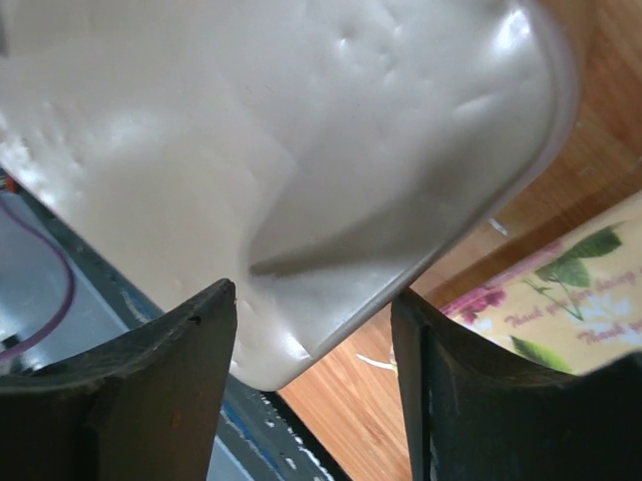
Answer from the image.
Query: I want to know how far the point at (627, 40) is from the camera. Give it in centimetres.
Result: 11.2 cm from the camera.
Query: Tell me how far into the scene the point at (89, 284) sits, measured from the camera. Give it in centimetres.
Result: It's roughly 40.1 cm from the lens.
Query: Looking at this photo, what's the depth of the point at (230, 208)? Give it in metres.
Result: It's roughly 0.142 m from the lens.
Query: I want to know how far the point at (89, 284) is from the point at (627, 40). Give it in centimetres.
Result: Approximately 42.5 cm.
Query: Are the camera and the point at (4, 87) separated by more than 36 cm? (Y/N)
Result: N
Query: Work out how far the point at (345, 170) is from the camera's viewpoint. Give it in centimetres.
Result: Somewhere near 11.2 cm.
